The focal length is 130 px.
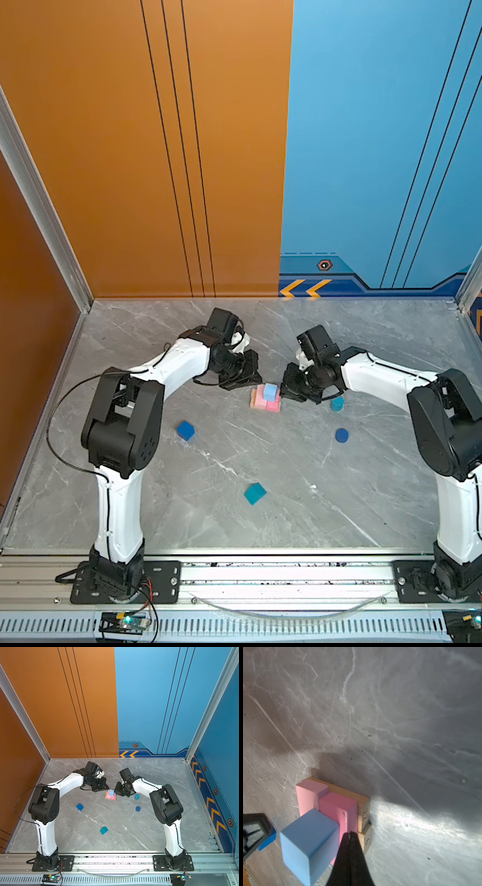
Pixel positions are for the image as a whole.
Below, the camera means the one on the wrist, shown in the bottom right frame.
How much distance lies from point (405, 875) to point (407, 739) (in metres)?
0.109

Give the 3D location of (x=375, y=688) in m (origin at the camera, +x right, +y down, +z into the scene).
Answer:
(0.008, -0.051, 0.092)

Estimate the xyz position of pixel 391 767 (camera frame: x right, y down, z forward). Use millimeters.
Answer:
(21, 1, 102)

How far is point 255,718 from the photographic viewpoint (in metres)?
0.180

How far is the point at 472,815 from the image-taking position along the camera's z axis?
86 mm

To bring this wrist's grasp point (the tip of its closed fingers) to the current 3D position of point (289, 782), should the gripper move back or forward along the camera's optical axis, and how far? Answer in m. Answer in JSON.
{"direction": "forward", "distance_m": 0.082}

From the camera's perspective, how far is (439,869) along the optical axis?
0.345 feet

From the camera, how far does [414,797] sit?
0.100 meters

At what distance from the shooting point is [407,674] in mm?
82

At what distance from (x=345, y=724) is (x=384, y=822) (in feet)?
0.278

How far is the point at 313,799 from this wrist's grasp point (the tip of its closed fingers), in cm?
4.1

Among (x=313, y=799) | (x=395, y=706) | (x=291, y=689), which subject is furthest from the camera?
(x=291, y=689)

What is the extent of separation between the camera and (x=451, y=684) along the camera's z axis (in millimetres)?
74

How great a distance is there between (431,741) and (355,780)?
0.065 metres

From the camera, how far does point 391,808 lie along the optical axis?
111 millimetres

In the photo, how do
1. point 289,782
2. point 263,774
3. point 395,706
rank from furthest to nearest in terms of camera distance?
point 263,774 > point 289,782 > point 395,706

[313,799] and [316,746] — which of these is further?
[316,746]

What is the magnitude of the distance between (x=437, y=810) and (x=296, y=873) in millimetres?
103

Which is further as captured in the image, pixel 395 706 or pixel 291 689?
pixel 291 689

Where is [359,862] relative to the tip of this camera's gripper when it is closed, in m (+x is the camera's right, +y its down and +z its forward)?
(0.008, -0.004, -0.027)

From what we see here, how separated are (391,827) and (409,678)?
103 mm

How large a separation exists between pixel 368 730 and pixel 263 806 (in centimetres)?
26.7

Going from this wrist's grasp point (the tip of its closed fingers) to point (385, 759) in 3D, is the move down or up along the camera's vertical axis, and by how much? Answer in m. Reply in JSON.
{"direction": "up", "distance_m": 0.053}

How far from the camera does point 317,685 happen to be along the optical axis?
11.4cm

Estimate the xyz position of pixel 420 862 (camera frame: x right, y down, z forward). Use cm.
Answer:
(4.4, 7.0, 11.1)

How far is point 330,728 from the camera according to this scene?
12.0 cm
